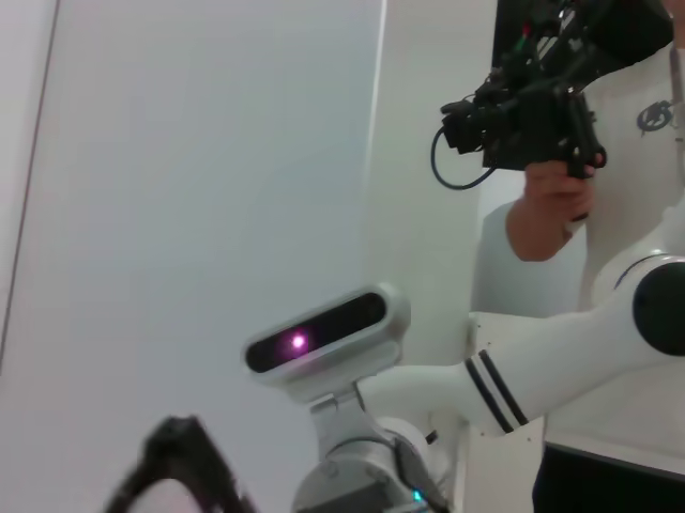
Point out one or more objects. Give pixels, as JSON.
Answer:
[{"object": "person", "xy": [578, 204]}]

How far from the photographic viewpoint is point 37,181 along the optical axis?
30.14 inches

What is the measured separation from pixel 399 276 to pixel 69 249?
3.744 feet

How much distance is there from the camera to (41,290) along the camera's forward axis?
75.5 cm

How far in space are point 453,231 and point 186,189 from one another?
47.69 inches

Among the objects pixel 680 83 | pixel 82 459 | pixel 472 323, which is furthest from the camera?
pixel 472 323

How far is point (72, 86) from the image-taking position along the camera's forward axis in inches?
30.54

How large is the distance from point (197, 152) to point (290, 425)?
0.339 m

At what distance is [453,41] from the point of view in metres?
1.965

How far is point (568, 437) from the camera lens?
3.217 ft

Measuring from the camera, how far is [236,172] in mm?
774

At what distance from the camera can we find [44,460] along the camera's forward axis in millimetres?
739

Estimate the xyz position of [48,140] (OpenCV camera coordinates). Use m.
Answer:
(-0.335, -0.140, 0.770)

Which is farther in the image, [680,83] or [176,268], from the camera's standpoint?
[680,83]

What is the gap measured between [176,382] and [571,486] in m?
0.605

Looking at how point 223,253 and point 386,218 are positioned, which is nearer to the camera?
point 223,253

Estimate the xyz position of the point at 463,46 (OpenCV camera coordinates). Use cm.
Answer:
(38.7, -64.5, 197.7)

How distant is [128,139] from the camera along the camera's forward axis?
0.774 metres
